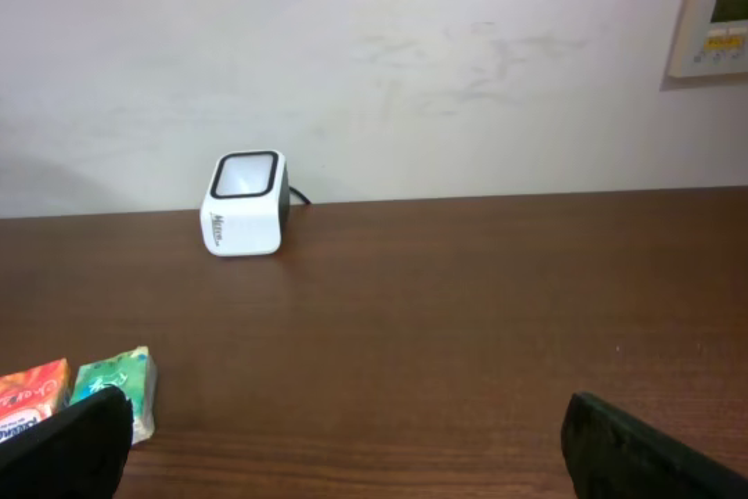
The small orange box at 27,395 lies roughly 32.1 centimeters from the fingertips.
